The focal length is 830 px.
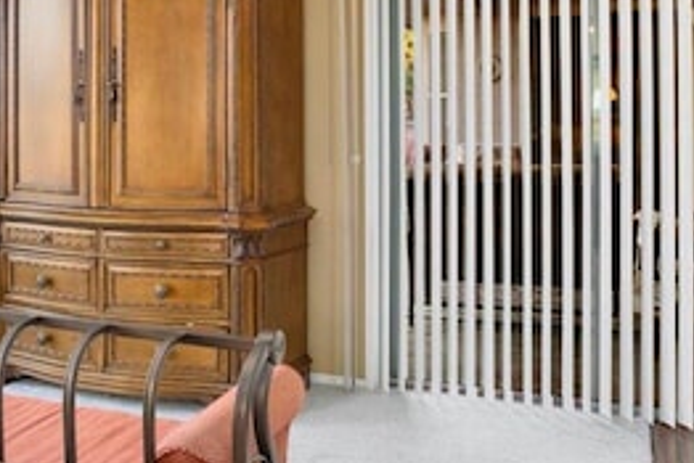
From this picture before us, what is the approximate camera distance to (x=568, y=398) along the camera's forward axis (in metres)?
3.70

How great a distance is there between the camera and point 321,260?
159 inches

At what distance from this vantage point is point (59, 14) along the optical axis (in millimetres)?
3692

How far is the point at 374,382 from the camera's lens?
156 inches

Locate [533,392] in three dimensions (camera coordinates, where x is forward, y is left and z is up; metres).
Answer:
(3.79, -0.80, -0.68)

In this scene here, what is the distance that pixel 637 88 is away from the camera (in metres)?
3.45

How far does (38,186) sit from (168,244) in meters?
0.76

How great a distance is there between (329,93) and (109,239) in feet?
4.00

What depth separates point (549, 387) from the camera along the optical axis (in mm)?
3743

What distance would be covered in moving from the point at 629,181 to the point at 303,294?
1557mm

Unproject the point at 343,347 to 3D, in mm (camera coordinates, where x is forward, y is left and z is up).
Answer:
(4036, 29, -531)

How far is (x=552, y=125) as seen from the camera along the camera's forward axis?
357cm

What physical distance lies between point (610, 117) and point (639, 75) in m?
0.21

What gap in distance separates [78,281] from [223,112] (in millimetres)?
1057

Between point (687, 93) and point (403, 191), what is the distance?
125 cm

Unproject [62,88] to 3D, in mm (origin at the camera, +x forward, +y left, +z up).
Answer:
(3727, 1326, 665)

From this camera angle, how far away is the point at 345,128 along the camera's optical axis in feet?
12.8

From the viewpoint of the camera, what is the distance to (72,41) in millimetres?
3678
